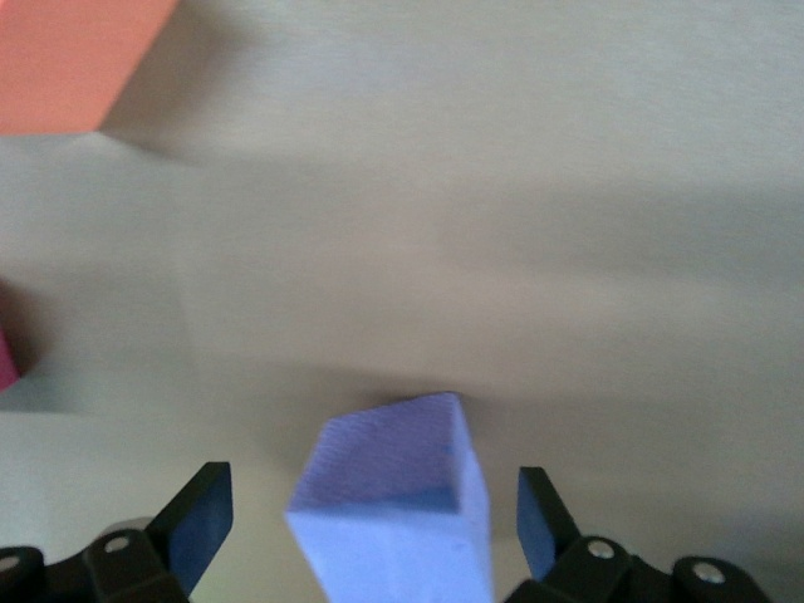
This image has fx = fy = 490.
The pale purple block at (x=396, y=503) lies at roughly 0.16 m from the camera.
